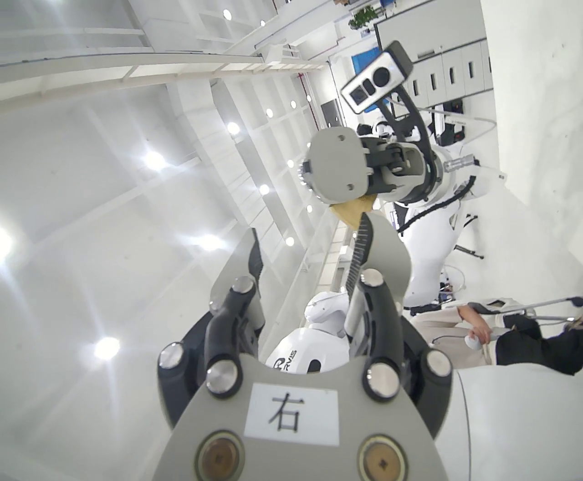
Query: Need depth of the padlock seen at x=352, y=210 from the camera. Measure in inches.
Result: Approximately 7.3 in
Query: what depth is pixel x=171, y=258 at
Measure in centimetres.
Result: Approximately 341.1 cm
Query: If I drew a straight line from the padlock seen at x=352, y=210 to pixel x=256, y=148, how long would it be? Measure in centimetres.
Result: Approximately 497.8 cm
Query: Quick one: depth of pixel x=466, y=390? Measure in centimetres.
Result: Approximately 34.8 cm
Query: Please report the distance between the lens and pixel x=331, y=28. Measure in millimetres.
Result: Approximately 4964 mm
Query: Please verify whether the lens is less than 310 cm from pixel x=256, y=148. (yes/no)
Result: No
